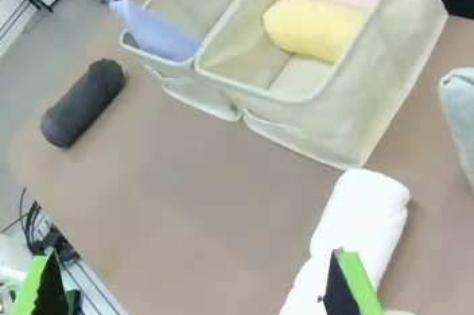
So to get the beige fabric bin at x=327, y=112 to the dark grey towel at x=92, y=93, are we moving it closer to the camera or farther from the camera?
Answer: farther
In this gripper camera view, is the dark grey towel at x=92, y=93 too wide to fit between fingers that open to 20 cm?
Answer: nope
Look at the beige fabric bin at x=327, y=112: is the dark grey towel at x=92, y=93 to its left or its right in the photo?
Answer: left
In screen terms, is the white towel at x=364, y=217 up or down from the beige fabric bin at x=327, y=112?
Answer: down
